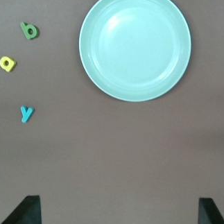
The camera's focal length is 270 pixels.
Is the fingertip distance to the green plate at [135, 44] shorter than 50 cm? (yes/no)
Yes

